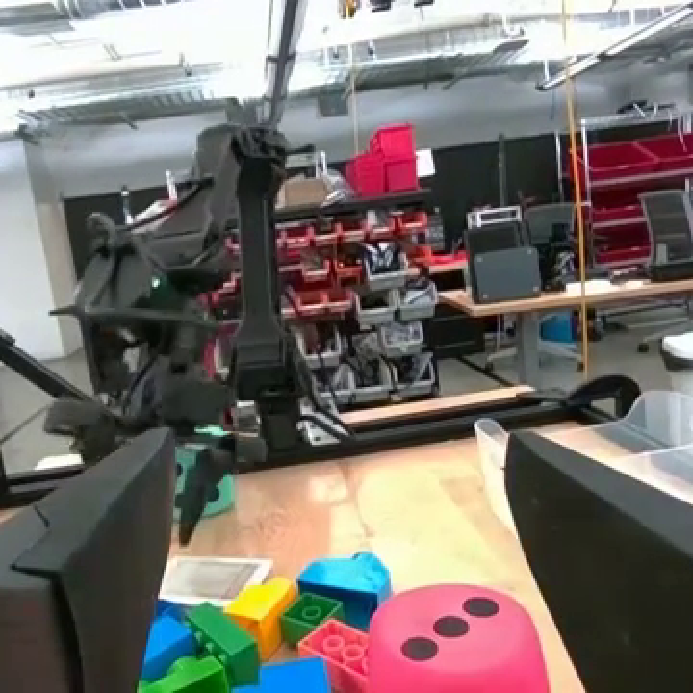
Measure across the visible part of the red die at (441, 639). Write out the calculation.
Physical size ≈ 7.5 cm
Edge pixels: (370, 639), (538, 639)
Size in pixels = 538 - 370 = 168 px
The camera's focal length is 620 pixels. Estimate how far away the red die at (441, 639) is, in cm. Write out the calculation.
Depth = focal length × physical size / size in pixels = 620 × 7.5 / 168 = 27.7 cm
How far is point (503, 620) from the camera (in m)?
0.289
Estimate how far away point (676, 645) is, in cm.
6.6
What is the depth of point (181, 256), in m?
0.536
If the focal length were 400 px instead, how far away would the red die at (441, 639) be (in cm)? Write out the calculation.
Depth = focal length × physical size / size in pixels = 400 × 7.5 / 168 = 17.9 cm
